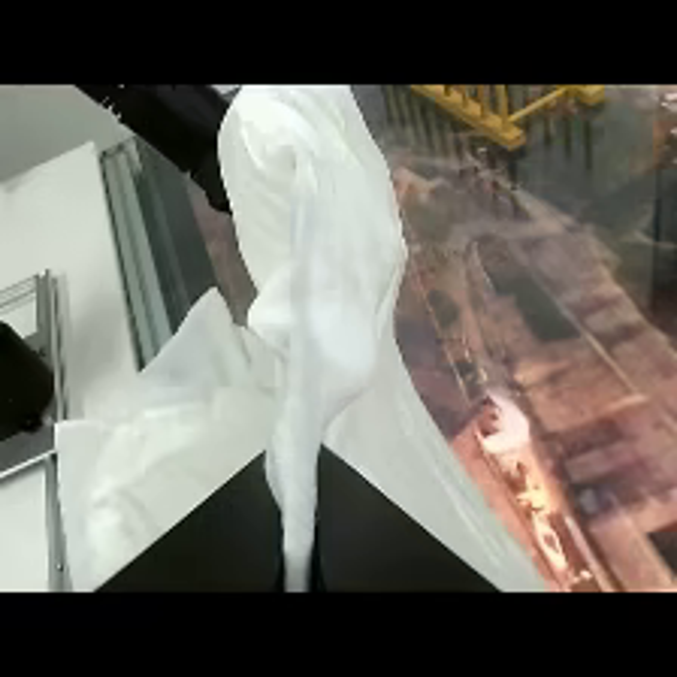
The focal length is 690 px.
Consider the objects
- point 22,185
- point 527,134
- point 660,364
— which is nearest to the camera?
point 660,364

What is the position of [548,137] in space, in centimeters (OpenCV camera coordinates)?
(27.6, -25.8, 75.2)

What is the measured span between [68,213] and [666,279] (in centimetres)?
77.6

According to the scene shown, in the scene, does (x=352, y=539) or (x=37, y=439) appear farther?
(x=37, y=439)

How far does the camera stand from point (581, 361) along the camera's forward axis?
0.550 metres

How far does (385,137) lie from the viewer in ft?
2.810

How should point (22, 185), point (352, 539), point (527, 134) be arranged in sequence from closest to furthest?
point (352, 539), point (527, 134), point (22, 185)

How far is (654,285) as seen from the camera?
575mm

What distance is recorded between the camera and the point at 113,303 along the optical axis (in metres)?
0.814

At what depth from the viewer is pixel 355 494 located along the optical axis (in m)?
0.134

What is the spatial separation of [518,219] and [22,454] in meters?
0.534

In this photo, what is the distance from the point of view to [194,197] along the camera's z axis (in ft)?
2.982

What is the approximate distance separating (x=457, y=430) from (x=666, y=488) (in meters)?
0.148

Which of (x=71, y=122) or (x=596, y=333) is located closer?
(x=596, y=333)

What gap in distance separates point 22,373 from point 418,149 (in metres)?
0.509

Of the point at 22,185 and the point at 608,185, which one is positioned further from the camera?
the point at 22,185

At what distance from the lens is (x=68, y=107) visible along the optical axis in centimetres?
116.9

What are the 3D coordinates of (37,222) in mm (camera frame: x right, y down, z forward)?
(-373, -224, 1014)

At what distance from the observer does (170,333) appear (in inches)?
29.19

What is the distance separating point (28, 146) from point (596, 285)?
98.7cm

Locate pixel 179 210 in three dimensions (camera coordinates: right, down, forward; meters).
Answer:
(-0.148, -0.216, 0.904)

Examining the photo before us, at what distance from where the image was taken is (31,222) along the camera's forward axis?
102.0cm

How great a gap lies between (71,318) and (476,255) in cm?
46.7
